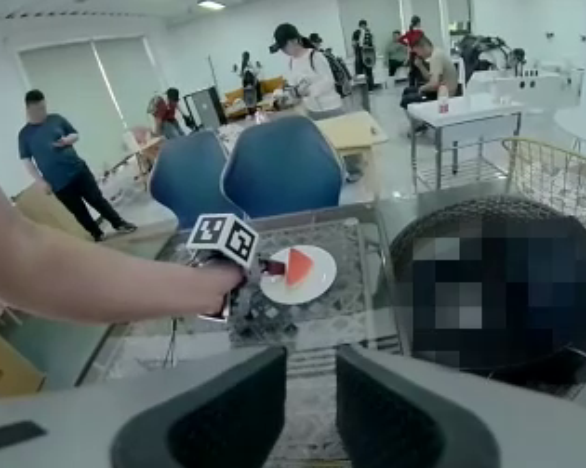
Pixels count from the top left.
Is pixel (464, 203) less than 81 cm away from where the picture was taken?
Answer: yes
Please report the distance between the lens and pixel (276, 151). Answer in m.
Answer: 0.965
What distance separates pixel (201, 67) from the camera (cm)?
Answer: 561.3
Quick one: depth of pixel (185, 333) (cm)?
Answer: 54.0
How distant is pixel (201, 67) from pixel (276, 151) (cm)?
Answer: 612.7
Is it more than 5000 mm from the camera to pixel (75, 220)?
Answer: no
